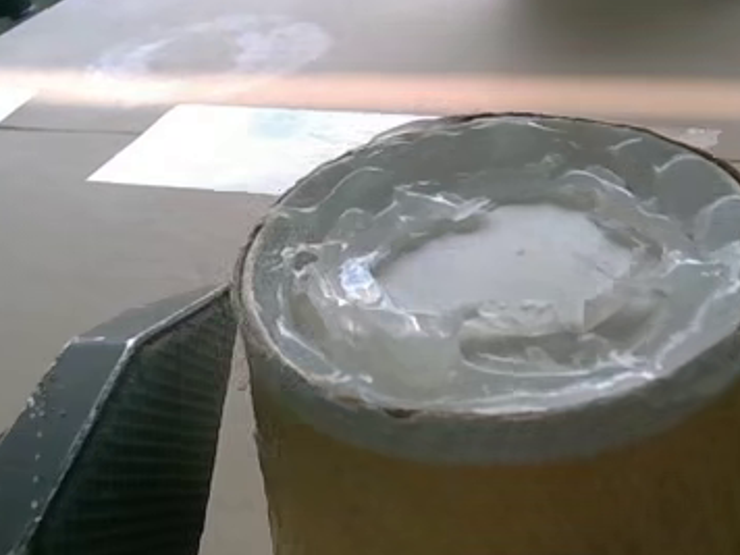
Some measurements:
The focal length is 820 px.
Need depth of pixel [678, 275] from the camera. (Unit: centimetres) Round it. 7
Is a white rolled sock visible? Nope.
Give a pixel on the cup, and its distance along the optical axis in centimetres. [512, 445], 7 cm
